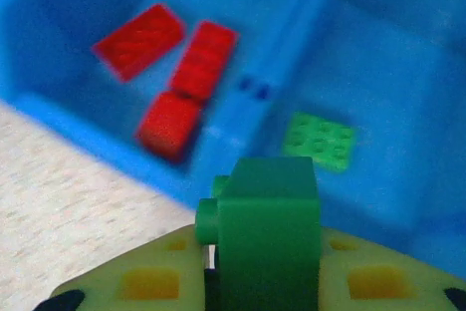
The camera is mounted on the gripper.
**Question:** Do you think one of the red legos is narrow enough for the gripper fingers if they open to 2 cm?
**Answer:** no

**Question:** If the gripper picked up the green brick @ [265, 243], would it bring it closer to the camera or farther from the camera to place it at the green lego @ [319, 139]?
**Answer:** farther

**Question:** To get the red legos over to the green lego @ [319, 139], would it have to go right or left in the image?
**Answer:** right

